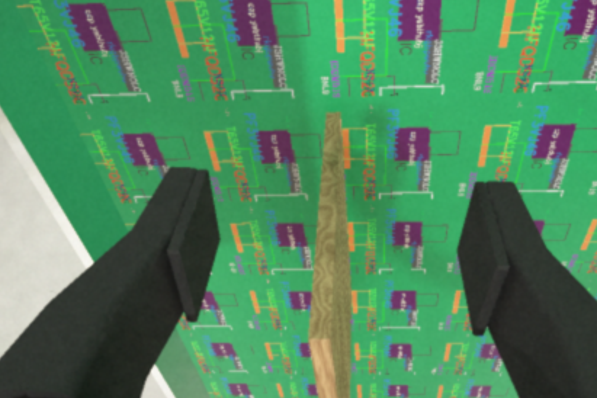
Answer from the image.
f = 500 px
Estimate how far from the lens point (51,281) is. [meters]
0.18 m
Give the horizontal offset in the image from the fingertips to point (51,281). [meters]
0.10 m to the left
